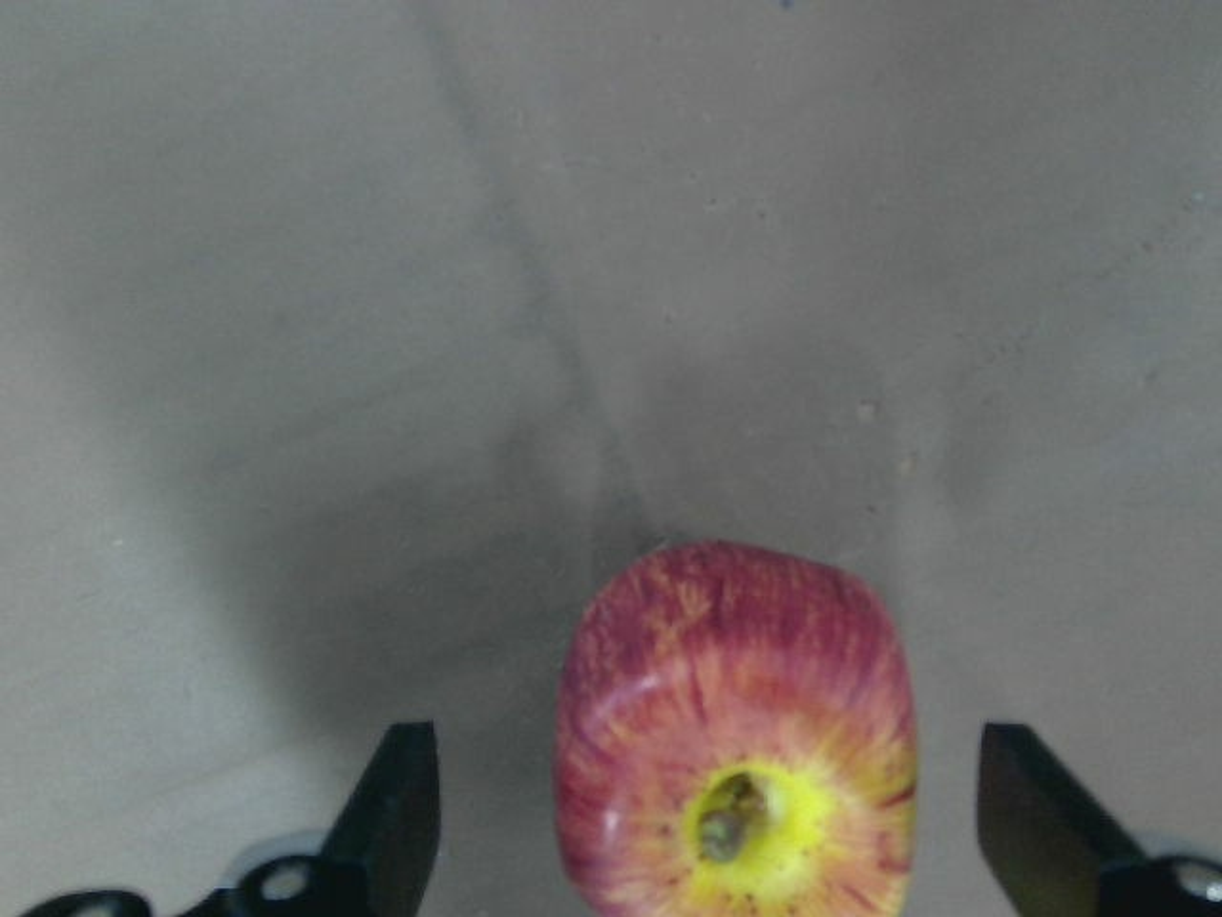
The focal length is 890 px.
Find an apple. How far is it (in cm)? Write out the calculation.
Pixel: (736, 763)
Edge pixels: (558, 729), (913, 729)
Apparent span = 913 - 558 = 355 px
Real span: about 5.4 cm
Distance = focal length * real span / apparent span = 890 * 5.4 / 355 = 13.5 cm
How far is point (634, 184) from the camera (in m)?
0.169
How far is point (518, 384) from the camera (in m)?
0.179
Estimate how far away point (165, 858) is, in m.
0.209
